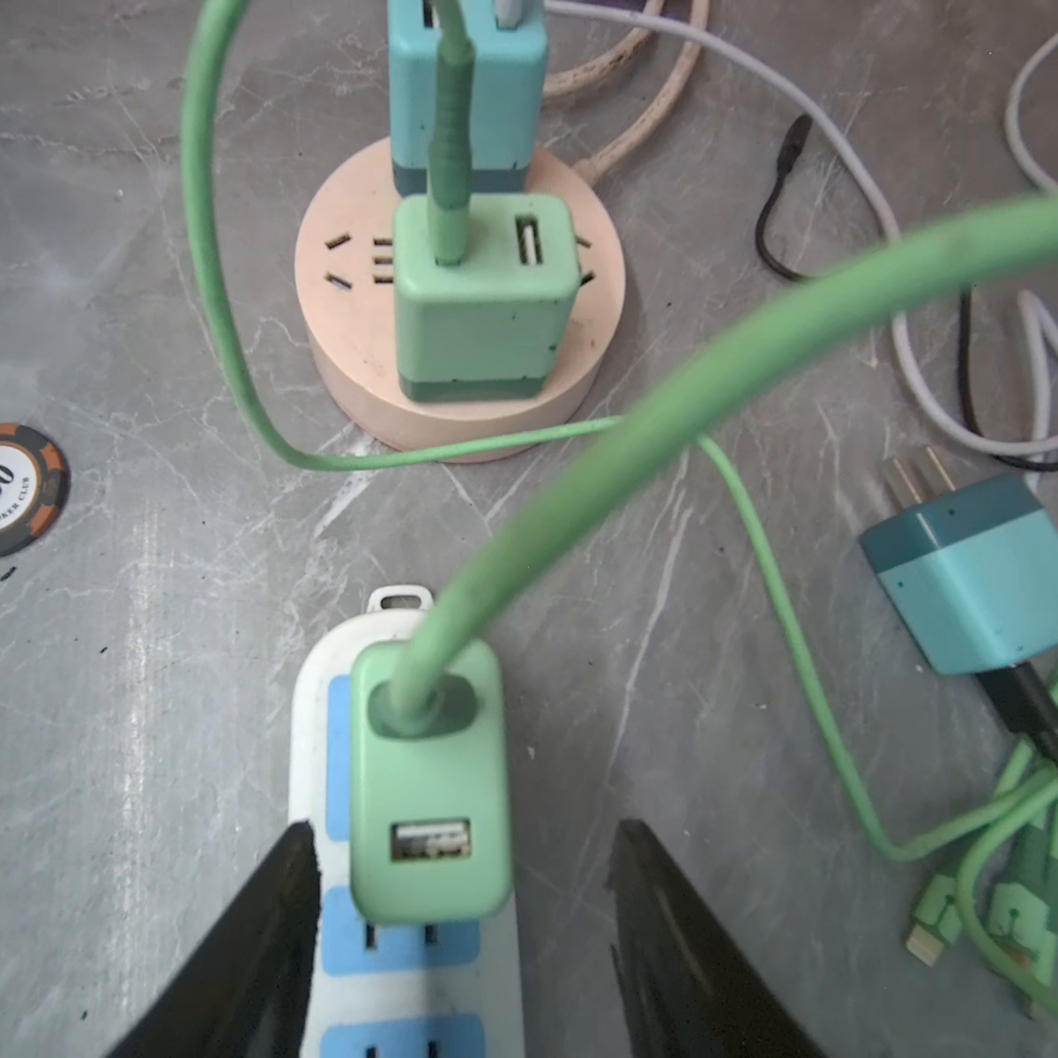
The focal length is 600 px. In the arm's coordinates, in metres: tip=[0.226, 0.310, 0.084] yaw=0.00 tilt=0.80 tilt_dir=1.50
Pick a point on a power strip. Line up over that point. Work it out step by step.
Power strip: at (417, 989)
Going straight down, the gripper lands at: (458, 849)
Error right in the image ≈ -0.005 m
Error up in the image ≈ -0.031 m
Image right, in the arm's axes = (cos(yaw), sin(yaw)) = (cos(0.00), sin(0.00)) = (1.000, 0.000)
Image up, in the arm's axes = (-sin(yaw), cos(yaw)) = (0.000, 1.000)
Move = error right × image right + error up × image up = -0.005 × (1.000, 0.000) + (-0.031) × (0.000, 1.000) = (-0.005, -0.031) m
Goal = tip + move = (0.226, 0.310) + (-0.005, -0.031) = (0.221, 0.279) m
Length of the move = √((-0.005)² + (-0.031)²) = 0.031 m
Lined up before moving (within 0.02 m)? 0.031 ≥ 0.02, so no
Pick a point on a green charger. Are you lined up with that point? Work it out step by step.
Green charger: at (428, 765)
Going straight down, the gripper lands at: (458, 849)
Error right in the image ≈ -0.005 m
Error up in the image ≈ 0.012 m
Image right, in the arm's axes = (cos(yaw), sin(yaw)) = (cos(0.00), sin(0.00)) = (1.000, 0.000)
Image up, in the arm's axes = (-sin(yaw), cos(yaw)) = (0.000, 1.000)
Move = error right × image right + error up × image up = -0.005 × (1.000, 0.000) + 0.012 × (0.000, 1.000) = (-0.005, 0.012) m
Goal = tip + move = (0.226, 0.310) + (-0.005, 0.012) = (0.221, 0.322) m
Length of the move = √((-0.005)² + 0.012²) = 0.013 m
Lined up (within 0.02 m)? 0.013 < 0.02, so yes
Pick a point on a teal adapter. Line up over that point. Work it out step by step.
Teal adapter: at (975, 567)
Going straight down, the gripper lands at: (458, 849)
Error right in the image ≈ 0.146 m
Error up in the image ≈ 0.056 m
Image right, in the arm's axes = (cos(yaw), sin(yaw)) = (cos(0.00), sin(0.00)) = (1.000, 0.000)
Image up, in the arm's axes = (-sin(yaw), cos(yaw)) = (0.000, 1.000)
Move = error right × image right + error up × image up = 0.146 × (1.000, 0.000) + 0.056 × (0.000, 1.000) = (0.146, 0.056) m
Goal = tip + move = (0.226, 0.310) + (0.146, 0.056) = (0.372, 0.366) m
Length of the move = √(0.146² + 0.056²) = 0.156 m
Lined up before moving (within 0.02 m)? 0.156 ≥ 0.02, so no
